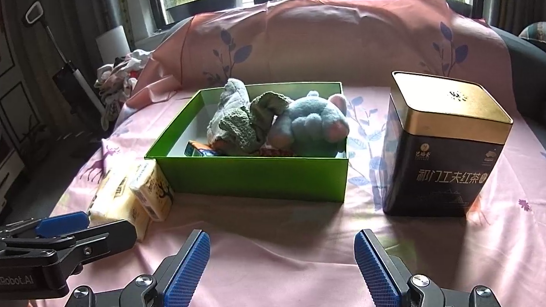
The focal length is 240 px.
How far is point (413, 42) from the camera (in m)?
0.486
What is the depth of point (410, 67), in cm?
50.8
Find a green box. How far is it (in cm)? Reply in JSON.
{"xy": [254, 175], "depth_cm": 28.7}
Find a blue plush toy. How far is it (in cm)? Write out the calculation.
Position in the image: (312, 125)
Endpoints: (276, 120), (348, 128)
Apparent span = √((348 − 276)² + (128 − 120)²) = 72 px
Real span ≈ 8.5 cm
Depth = focal length × real span ÷ apparent span = 240 × 8.5 ÷ 72 = 28.3 cm
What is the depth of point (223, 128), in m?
0.292
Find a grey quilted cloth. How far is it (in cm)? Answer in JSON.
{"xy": [229, 102], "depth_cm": 35.9}
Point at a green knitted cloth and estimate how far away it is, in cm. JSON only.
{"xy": [254, 121], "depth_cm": 28.8}
